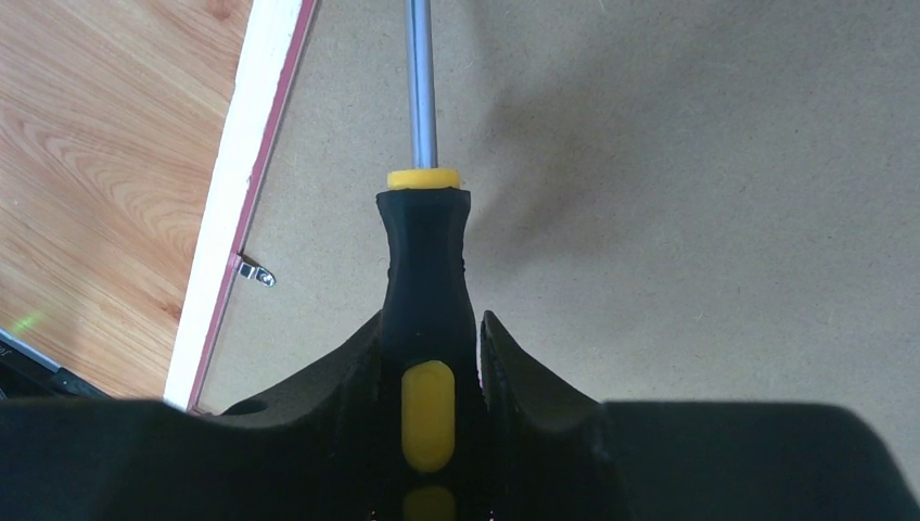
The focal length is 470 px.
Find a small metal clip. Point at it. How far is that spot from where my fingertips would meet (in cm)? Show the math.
Where the fingertips would meet: at (437, 319), depth: about 14.9 cm
Small metal clip: at (251, 270), depth: about 19.9 cm
Forward = object depth - fingertip depth = 19.9 - 14.9 = 5.0 cm
Right of the fingertips: about -8.2 cm
Down from the fingertips: about -1.4 cm
Distance = sqrt(forward^2 + right^2 + down^2) = sqrt(5.0^2 + (-8.2)^2 + (-1.4)^2) = 9.7 cm
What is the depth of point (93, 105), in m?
0.191
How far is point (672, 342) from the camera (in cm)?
16.6
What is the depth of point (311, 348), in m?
0.217
